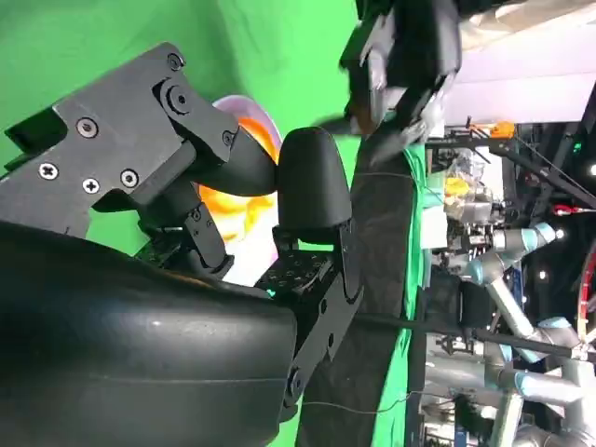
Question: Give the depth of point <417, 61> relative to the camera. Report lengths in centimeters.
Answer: 25.6cm.

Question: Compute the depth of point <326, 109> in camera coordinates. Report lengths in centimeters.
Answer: 55.3cm.

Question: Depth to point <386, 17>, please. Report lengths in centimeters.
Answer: 24.6cm.

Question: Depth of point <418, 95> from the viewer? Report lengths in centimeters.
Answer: 26.1cm.

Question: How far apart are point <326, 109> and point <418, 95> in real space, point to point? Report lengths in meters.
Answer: 0.307m.

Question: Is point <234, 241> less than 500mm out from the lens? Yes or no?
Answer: Yes.

